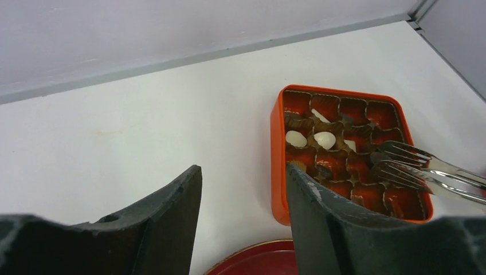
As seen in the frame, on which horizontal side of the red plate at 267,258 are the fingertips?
left
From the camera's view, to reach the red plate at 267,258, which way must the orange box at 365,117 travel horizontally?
left
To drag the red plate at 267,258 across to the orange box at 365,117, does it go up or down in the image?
up
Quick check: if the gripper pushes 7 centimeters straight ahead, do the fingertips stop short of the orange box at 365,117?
yes
